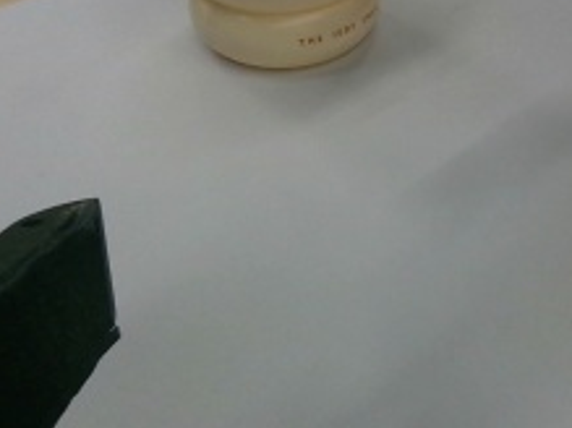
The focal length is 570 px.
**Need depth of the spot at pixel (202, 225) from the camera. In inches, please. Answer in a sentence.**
Relative to the camera, the spot at pixel (202, 225) sits at a depth of 9.2 inches.

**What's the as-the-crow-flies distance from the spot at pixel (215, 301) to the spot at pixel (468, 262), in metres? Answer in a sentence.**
The segment joining the spot at pixel (215, 301) and the spot at pixel (468, 262) has a length of 0.096 metres.

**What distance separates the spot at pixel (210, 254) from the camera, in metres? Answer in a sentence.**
From where the picture was taken, the spot at pixel (210, 254) is about 0.225 metres away.

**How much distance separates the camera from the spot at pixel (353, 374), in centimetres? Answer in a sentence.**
The depth of the spot at pixel (353, 374) is 18.8 centimetres.

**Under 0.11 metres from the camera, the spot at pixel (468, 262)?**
no

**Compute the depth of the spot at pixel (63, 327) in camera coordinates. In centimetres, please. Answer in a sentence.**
Measured from the camera, the spot at pixel (63, 327) is 7.8 centimetres away.

